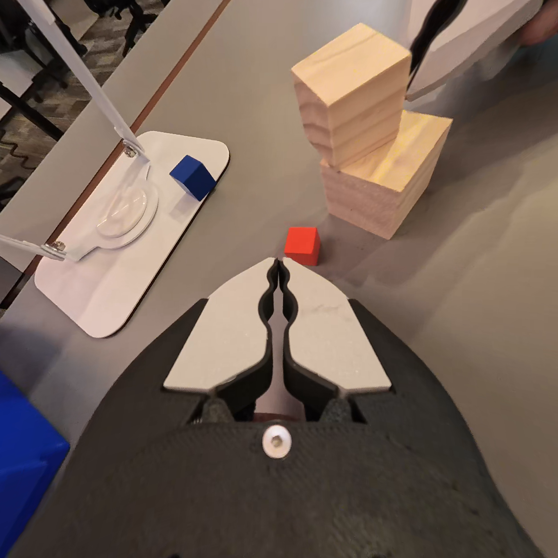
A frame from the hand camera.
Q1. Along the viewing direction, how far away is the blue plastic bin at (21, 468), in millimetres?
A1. It's roughly 138mm from the lens.

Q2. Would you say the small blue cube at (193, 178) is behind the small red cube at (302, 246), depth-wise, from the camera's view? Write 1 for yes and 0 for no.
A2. 1

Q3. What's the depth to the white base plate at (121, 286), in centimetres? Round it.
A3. Close to 22cm.

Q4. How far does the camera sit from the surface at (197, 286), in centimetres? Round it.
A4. Its depth is about 20cm.

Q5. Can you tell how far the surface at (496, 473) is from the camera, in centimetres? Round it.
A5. Somewhere near 11cm.

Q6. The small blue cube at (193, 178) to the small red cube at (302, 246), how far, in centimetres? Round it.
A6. Roughly 12cm in a straight line.

